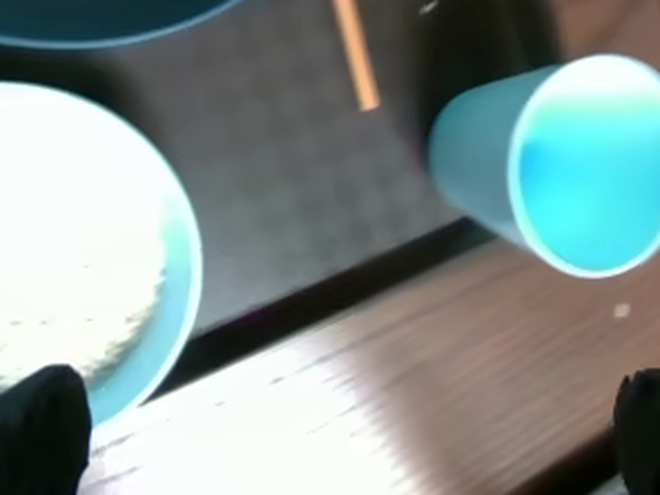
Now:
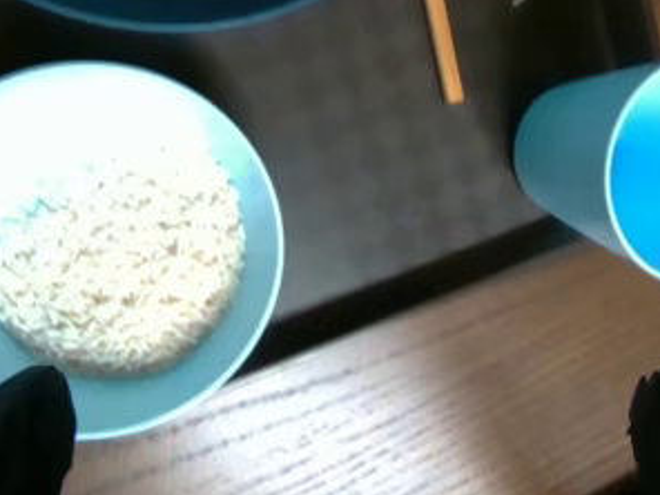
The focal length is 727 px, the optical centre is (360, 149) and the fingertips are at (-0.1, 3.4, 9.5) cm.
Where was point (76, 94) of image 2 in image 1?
out of view
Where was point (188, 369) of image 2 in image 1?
[109, 387]
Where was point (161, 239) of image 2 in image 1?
[77, 260]
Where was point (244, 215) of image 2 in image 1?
[163, 230]
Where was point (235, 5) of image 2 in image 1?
[144, 20]
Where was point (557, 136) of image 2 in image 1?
[467, 140]
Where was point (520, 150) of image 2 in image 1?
[435, 154]
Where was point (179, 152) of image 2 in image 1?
[92, 172]
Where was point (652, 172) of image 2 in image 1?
[559, 171]
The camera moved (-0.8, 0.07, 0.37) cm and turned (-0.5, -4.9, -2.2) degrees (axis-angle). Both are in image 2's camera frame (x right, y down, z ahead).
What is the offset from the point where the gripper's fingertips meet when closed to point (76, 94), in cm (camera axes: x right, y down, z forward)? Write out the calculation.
In image 1: out of view, so can't triangulate
Depth ≈ 22.6 cm
Right of the camera = (x − centre x) × depth ÷ focal length = (76 − 360) × 22.6 ÷ 727 = -8.8 cm
Down from the camera = (y − centre y) × depth ÷ focal length = (94 − 149) × 22.6 ÷ 727 = -1.7 cm
Offset = (right, down, depth) − fingertips = (-8.8, -1.7, 22.6) − (-0.1, 3.4, 9.5) = (-8.7, -5.1, 13.1) cm
If I closed now, would that point be between the fingertips? no
